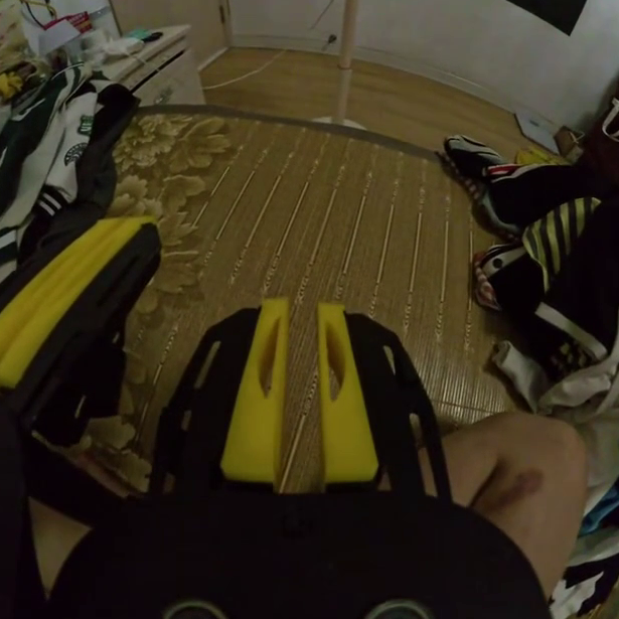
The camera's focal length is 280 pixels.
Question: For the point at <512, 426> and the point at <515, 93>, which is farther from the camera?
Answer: the point at <515, 93>

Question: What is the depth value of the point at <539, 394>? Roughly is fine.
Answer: about 41 cm

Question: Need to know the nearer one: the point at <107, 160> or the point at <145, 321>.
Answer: the point at <145, 321>

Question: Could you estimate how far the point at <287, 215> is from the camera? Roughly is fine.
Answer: about 54 cm

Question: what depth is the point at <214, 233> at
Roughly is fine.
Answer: about 52 cm

